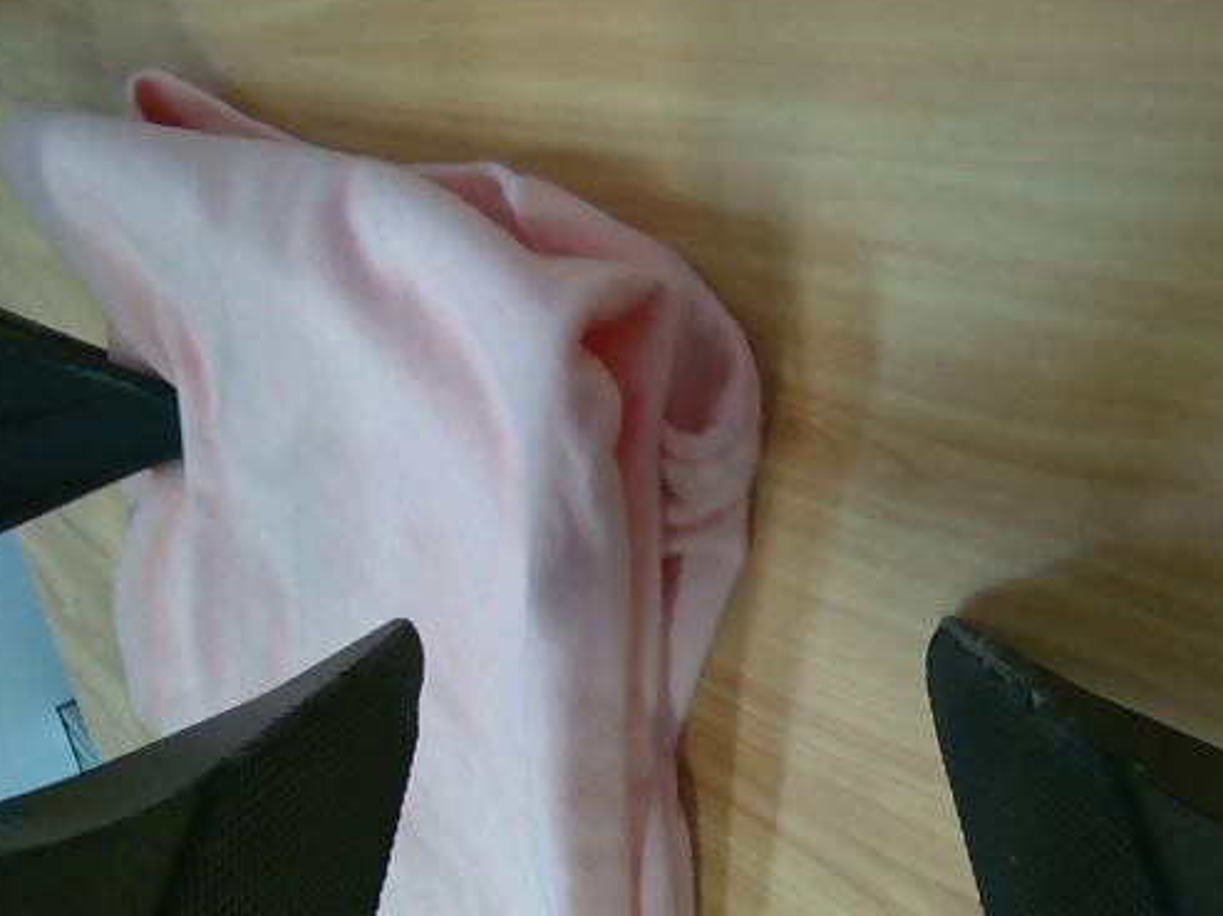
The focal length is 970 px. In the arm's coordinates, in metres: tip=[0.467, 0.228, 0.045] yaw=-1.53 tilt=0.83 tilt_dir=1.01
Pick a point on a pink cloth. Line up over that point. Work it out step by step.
Pink cloth: at (467, 405)
Where the gripper would land: (787, 581)
Offset right in the picture ≈ -0.049 m
Offset up in the picture ≈ 0.028 m
Picture right, in the arm's axes = (cos(yaw), sin(yaw)) = (cos(-1.53), sin(-1.53)) = (0.041, -0.999)
Picture up, in the arm's axes = (-sin(yaw), cos(yaw)) = (0.999, 0.041)
Move = offset right * picture right + offset up * picture up = -0.049 * (0.041, -0.999) + 0.028 * (0.999, 0.041) = (0.026, 0.050) m
Goal = tip + move = (0.467, 0.228) + (0.026, 0.050) = (0.493, 0.278) m
Length of the move = sqrt(0.026^2 + 0.050^2) = 0.056 m
Lined up before the move (within 0.02 m)? 0.056 >= 0.02, so no
